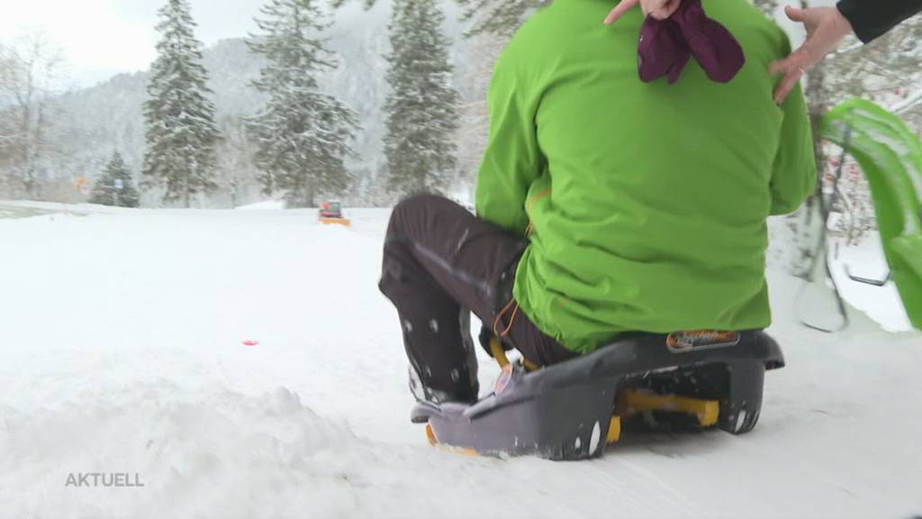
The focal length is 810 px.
Input: What distance is the dark winter pants from the camera at?
(a) 1.71 m
(b) 0.88 m
Output: (a) 1.71 m
Input: Tell me the distance from the viewpoint to the yellow sled part seen at (670, 405).
(a) 1.68 m
(b) 0.98 m
Output: (a) 1.68 m
Input: What's the camera's distance to the spot at pixel (595, 278)?
(a) 1.42 m
(b) 4.33 m
(c) 2.48 m
(d) 7.56 m
Output: (a) 1.42 m
Input: What's the z-distance of the spot at pixel (594, 30) from the camera?
(a) 2.57 m
(b) 4.60 m
(c) 1.43 m
(d) 0.80 m
Output: (c) 1.43 m
